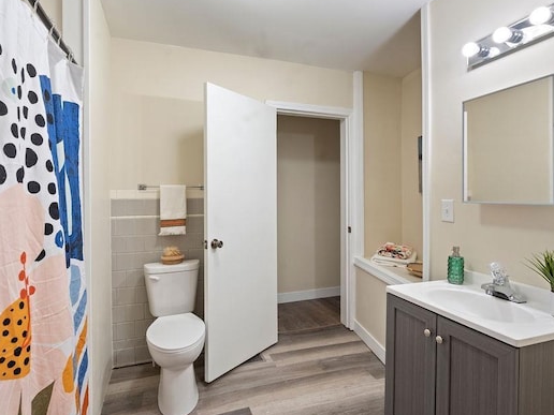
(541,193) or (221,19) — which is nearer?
(541,193)

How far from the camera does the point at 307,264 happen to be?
376 cm

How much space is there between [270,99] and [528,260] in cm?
207

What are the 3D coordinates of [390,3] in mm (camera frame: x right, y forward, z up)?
(684, 1867, 1231)

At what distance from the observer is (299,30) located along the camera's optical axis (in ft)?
7.07

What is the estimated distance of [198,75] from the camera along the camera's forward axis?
8.00 feet

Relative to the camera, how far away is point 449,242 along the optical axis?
5.80ft

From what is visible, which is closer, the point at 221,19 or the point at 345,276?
the point at 221,19

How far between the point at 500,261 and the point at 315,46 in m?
1.92

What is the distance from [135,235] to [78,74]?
1237 millimetres

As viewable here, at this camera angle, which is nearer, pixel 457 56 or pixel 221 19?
pixel 457 56

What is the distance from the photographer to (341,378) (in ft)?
6.89

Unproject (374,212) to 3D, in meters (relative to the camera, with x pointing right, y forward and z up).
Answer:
(0.90, 2.83, -0.05)

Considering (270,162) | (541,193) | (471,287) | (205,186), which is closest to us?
(541,193)

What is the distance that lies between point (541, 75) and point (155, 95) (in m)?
2.31

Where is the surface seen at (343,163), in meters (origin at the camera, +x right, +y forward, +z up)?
(0.61, 2.83, 0.41)

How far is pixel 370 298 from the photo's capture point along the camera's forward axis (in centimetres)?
253

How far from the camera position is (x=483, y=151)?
1530 mm

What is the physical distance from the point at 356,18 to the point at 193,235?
1924 mm

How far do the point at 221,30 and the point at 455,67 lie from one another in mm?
1522

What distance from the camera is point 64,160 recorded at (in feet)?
3.81

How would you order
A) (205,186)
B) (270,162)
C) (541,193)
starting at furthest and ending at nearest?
1. (270,162)
2. (205,186)
3. (541,193)

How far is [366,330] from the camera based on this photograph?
2586 millimetres
